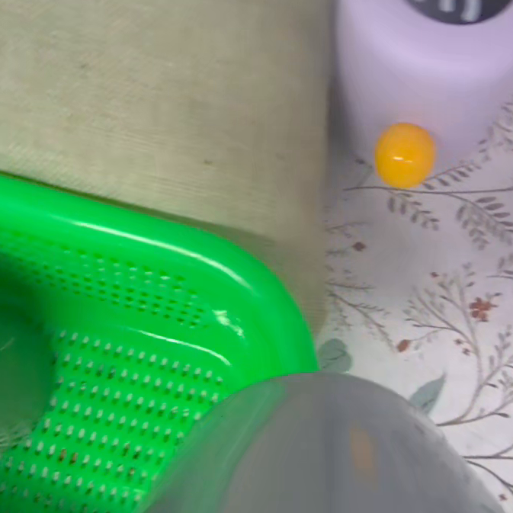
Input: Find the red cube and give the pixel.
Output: red cube not found
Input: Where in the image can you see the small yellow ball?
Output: x=405, y=153
